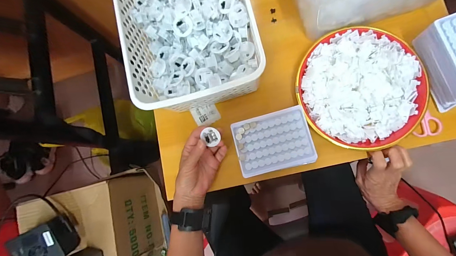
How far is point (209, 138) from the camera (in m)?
0.36
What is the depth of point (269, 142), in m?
0.37
